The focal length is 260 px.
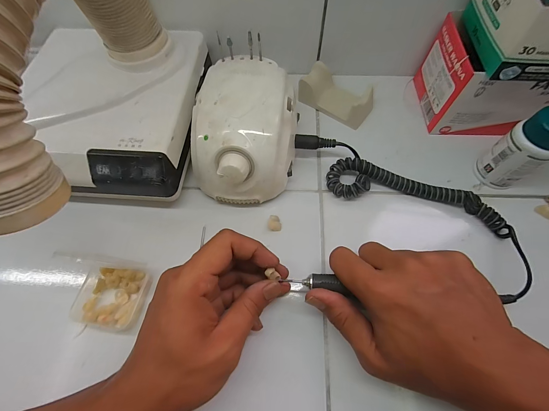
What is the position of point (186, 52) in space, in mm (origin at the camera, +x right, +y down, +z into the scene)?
(-99, -173, 295)

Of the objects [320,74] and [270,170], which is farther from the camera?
[320,74]

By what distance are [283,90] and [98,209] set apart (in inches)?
9.47

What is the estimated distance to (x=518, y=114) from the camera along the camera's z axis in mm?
283

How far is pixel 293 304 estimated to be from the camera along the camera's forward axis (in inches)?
9.72

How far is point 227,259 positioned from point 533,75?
313 millimetres

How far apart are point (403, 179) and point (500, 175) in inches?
3.81

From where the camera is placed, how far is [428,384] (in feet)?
0.56

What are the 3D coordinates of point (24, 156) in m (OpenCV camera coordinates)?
(-0.146, -0.028, 0.153)

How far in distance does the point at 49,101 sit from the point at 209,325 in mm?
271

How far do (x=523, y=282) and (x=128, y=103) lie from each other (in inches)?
16.02

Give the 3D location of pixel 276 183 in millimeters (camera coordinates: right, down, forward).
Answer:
(3, -23, 268)

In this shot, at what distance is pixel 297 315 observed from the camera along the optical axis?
0.24 m

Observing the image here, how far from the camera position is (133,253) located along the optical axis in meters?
0.30

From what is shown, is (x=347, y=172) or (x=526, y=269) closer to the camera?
(x=526, y=269)

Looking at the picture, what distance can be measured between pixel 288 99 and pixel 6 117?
21.2 cm

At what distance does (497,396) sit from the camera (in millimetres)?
159

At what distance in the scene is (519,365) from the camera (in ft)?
0.54

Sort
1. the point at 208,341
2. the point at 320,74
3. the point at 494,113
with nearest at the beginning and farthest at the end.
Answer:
the point at 208,341
the point at 494,113
the point at 320,74

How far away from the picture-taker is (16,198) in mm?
155

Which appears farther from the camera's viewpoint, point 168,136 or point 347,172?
point 347,172

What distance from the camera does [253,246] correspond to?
0.21 meters

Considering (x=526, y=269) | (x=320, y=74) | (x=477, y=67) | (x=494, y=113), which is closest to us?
(x=526, y=269)
